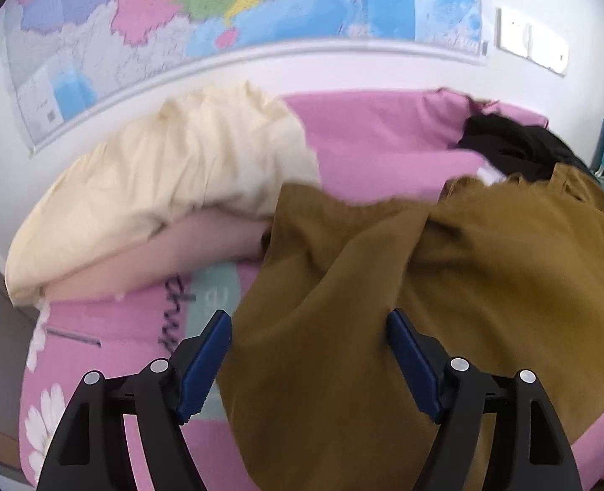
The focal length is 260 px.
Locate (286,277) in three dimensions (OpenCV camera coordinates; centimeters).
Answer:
(-1.0, 2.1, 16.5)

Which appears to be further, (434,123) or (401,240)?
(434,123)

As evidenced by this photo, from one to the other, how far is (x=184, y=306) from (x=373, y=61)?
0.439m

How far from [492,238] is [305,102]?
1.211 ft

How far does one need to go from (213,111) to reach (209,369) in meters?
0.250

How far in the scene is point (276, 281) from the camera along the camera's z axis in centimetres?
16.3

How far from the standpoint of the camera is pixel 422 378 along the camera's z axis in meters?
0.070

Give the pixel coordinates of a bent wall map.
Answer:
(208, 22)

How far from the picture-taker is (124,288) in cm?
22.2

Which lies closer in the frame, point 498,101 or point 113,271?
point 113,271

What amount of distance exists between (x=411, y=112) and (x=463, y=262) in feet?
1.141

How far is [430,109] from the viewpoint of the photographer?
37.0cm

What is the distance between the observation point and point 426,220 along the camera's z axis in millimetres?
160

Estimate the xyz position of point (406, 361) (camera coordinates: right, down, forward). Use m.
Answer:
(0.039, 0.044, 0.086)

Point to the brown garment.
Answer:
(350,311)

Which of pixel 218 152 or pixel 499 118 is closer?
pixel 218 152

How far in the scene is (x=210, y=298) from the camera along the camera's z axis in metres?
0.211

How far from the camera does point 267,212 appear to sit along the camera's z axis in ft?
0.751

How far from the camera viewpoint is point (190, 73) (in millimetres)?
346
